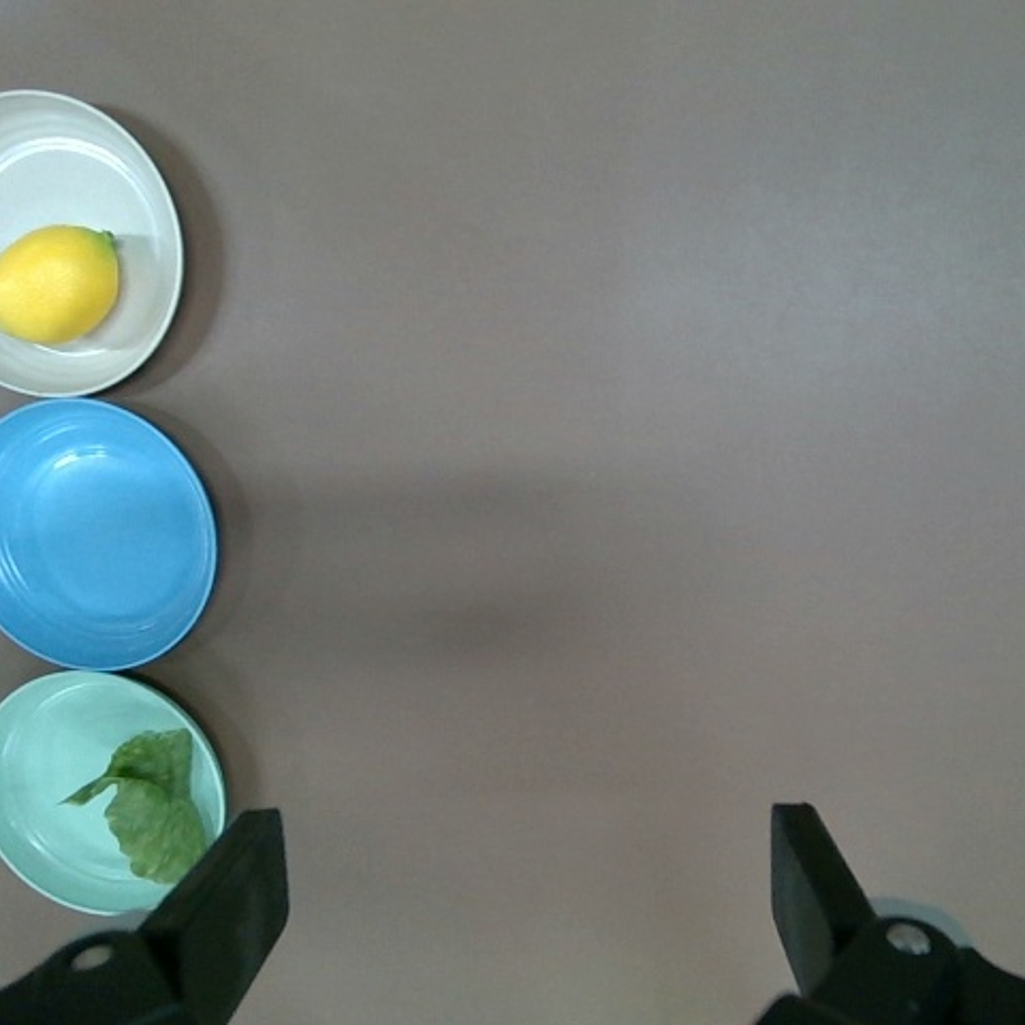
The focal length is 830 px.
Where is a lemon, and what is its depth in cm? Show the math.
Location: (52, 287)
Edges: (52, 227), (52, 344)
Size in the image = 344 - 227 = 117 px
Physical size ≈ 7.4 cm
Distance from the camera = focal length × physical size / size in the image = 830 × 7.4 / 117 = 52.5 cm
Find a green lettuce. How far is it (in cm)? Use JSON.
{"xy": [150, 812], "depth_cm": 58.2}
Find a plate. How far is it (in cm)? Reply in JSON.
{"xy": [22, 161], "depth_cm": 54.8}
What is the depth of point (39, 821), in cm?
62.4
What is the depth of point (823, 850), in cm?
12.9
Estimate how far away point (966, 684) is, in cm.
56.5
